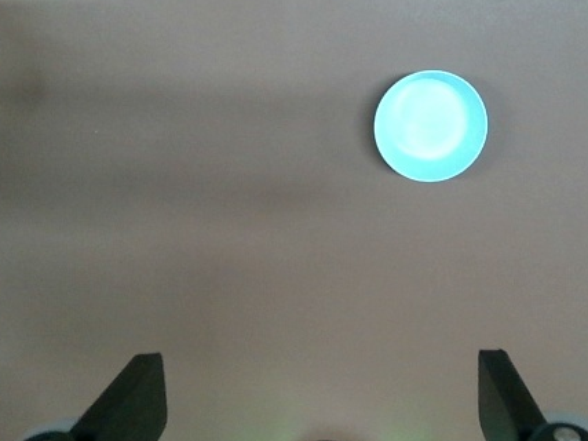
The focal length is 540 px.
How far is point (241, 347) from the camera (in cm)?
68.5
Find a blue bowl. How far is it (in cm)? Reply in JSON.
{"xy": [430, 126], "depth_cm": 59.9}
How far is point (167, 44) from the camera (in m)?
0.590
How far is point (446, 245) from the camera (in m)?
0.641
